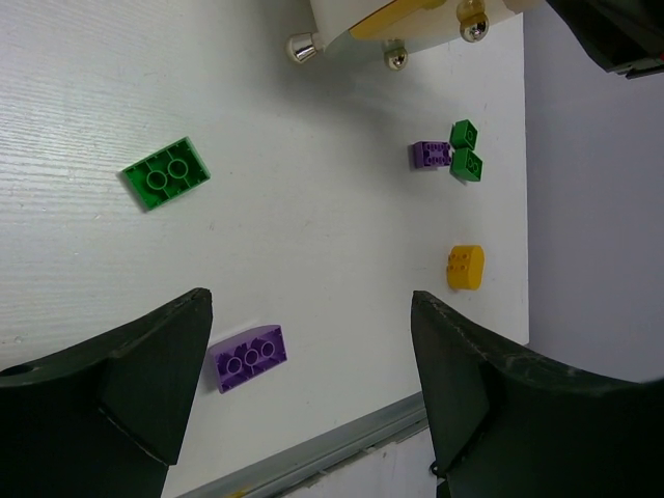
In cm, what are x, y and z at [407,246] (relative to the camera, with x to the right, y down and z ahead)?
(10.1, -0.8, 49.8)

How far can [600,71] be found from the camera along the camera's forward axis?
0.723 m

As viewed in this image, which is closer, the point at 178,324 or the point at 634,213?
the point at 178,324

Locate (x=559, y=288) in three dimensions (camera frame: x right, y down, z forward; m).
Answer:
(0.454, 0.069, 0.779)

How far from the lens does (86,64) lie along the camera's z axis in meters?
0.260

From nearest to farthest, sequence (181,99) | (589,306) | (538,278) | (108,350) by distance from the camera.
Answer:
(108,350), (181,99), (589,306), (538,278)

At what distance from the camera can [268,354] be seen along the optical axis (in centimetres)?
33.4

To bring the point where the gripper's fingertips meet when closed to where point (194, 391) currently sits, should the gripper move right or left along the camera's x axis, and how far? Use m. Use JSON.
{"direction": "left", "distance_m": 0.036}

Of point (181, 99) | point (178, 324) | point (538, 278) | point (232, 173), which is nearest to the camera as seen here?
point (178, 324)

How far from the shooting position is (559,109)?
770 millimetres

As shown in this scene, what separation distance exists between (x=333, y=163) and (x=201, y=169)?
164 mm

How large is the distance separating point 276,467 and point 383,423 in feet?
0.503

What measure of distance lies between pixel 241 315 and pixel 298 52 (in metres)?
0.235

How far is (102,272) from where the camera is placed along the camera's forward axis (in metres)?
0.267

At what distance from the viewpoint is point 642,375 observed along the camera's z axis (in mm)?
693

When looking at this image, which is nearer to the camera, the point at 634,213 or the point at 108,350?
the point at 108,350

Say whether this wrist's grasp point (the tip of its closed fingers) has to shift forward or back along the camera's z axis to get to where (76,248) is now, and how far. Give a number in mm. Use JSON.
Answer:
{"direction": "forward", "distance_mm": 107}

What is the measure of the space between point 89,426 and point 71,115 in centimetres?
24.6

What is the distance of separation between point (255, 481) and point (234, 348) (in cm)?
13.1

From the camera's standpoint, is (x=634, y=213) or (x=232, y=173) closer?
(x=232, y=173)

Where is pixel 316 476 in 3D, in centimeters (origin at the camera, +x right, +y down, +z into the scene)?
(-0.7, 22.1, 39.9)

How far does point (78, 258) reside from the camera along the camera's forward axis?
257 millimetres

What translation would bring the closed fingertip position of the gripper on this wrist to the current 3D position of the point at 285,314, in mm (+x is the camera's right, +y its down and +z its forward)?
(-30, 39, 221)

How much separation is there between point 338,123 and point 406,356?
28.3cm

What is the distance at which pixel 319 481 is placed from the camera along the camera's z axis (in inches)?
15.46

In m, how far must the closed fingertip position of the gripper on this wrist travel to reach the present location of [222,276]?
0.194

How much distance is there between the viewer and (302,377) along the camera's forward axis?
385mm
